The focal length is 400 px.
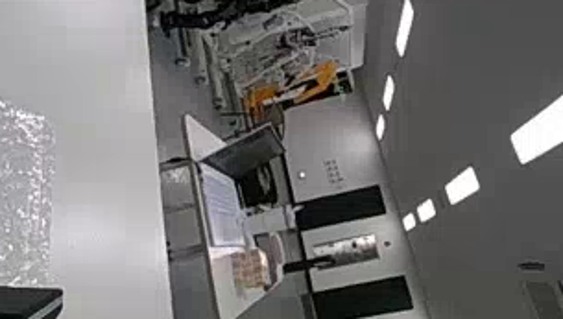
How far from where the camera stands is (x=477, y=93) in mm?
4064

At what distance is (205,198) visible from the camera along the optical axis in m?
1.121

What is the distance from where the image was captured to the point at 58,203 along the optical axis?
14.29 inches

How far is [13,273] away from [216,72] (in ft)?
14.874

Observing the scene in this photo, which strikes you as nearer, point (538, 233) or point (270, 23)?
point (538, 233)

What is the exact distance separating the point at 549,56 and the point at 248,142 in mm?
2610

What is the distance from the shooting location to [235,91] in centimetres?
569.0

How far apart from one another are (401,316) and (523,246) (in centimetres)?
474.1

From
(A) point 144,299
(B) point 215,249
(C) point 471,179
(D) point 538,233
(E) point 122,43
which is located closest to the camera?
(A) point 144,299

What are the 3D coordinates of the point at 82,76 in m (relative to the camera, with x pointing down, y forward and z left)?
(-0.097, 0.450, 0.234)

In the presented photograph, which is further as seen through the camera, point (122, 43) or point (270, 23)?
point (270, 23)

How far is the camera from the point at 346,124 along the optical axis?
788.4cm

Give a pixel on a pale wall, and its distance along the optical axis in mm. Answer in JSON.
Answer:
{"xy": [327, 153], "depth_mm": 7862}

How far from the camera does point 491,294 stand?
500.8cm

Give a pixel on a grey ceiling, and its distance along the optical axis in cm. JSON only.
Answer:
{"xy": [488, 28], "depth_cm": 350.9}

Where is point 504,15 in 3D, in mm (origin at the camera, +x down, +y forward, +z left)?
(-1144, 3200, -1761)

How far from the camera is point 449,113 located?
16.223 feet

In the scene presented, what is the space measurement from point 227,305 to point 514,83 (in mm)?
3192

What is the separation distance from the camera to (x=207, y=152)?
1.280 meters
